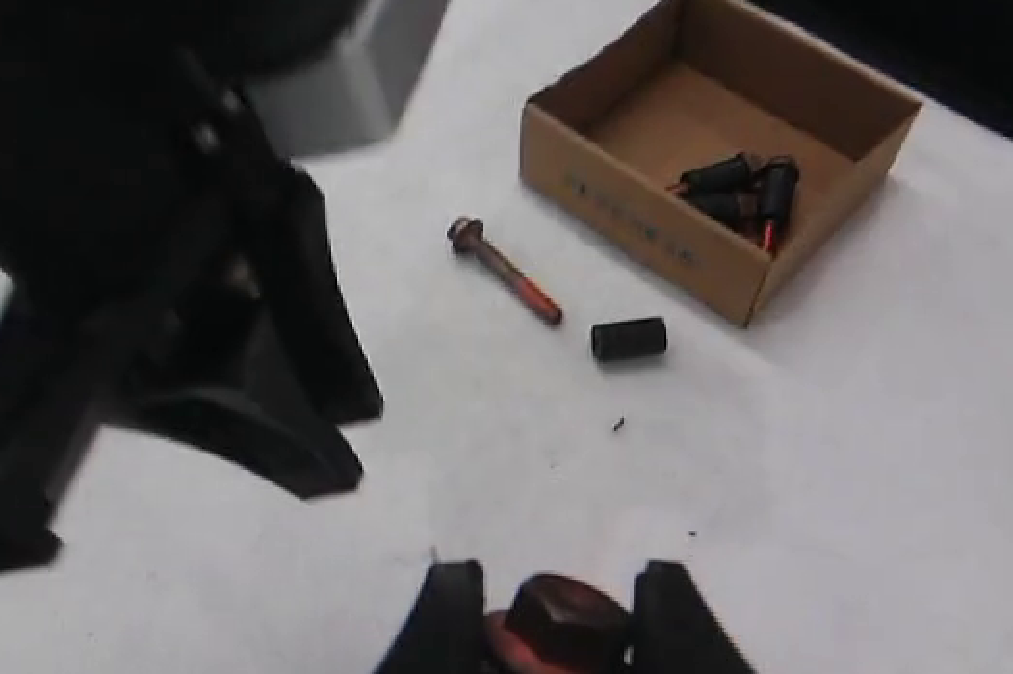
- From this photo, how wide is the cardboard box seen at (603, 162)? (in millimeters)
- 162 mm
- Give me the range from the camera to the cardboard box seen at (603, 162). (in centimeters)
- 46.3 cm
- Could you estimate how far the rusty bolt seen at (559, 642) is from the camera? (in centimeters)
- 10.0 cm
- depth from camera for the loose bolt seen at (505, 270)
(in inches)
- 18.8 in
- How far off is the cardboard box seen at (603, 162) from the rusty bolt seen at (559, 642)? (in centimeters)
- 38.3 cm
